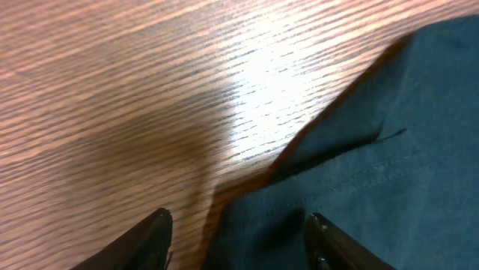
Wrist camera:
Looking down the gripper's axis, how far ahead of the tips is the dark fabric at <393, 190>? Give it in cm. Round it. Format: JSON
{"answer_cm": 4}
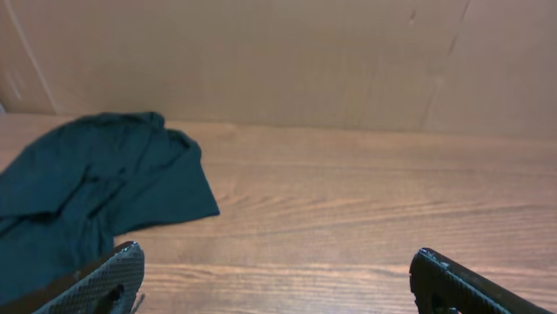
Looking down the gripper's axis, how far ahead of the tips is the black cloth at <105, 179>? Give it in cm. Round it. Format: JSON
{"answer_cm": 27}
